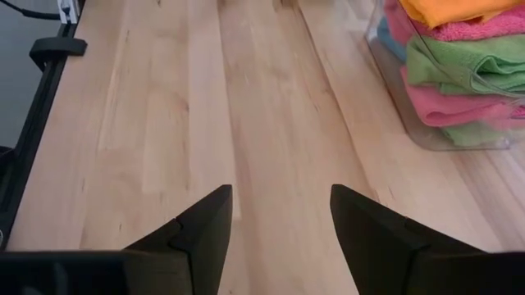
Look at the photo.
If the blue towel at pixel x=398, y=49 were pushed sideways toward the image's middle, would it go left or right?
A: right B: left
B: left
Suppose the image is mirrored across its vertical midline. Is the blue towel at pixel x=398, y=49 then left or right of centre?
A: right B: left
B: left
